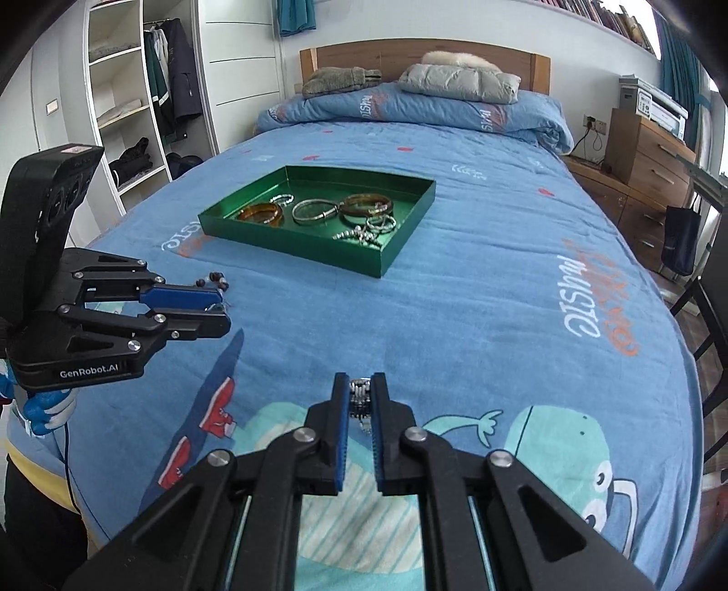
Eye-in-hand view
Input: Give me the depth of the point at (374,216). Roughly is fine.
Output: approximately 0.35 meters
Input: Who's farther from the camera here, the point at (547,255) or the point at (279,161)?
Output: the point at (279,161)
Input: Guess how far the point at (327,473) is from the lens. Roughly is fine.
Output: approximately 0.07 meters
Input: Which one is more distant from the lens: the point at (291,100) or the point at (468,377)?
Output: the point at (291,100)
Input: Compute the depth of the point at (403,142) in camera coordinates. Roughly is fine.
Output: approximately 0.73 meters
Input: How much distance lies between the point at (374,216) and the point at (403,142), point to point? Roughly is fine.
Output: approximately 0.54 meters
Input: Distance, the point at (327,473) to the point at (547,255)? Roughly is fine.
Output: approximately 0.35 meters
